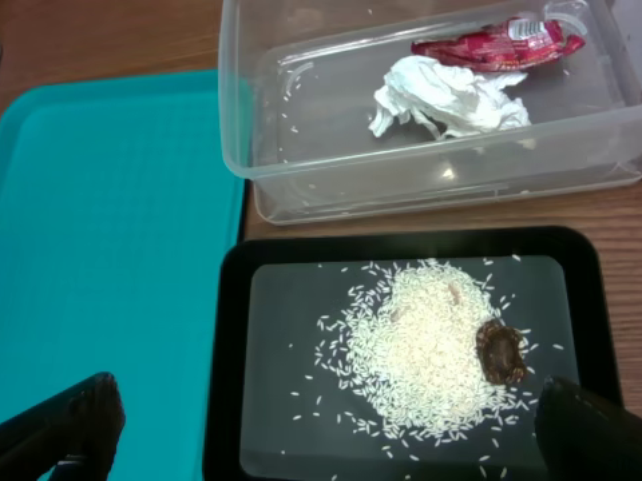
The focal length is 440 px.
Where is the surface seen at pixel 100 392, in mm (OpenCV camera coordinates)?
(-44, 31, 88)

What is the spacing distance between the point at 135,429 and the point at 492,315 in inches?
11.80

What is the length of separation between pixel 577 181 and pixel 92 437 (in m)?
0.362

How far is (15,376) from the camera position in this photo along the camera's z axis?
1.304 ft

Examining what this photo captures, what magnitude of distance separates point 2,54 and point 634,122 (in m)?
0.682

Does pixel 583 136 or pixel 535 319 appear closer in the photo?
pixel 583 136

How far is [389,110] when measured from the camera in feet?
1.210

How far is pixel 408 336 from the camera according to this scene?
331mm

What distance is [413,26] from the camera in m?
0.407

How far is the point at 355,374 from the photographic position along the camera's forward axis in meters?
0.332

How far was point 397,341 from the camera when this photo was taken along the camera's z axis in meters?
0.331

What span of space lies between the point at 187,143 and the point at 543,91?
0.332 m

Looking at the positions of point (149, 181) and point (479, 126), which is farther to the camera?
point (149, 181)

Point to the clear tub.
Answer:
(304,122)

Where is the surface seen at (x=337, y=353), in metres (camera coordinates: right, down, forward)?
(0.013, 0.088, 0.340)

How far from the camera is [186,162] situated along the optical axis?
0.429m

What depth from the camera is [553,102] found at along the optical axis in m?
0.358
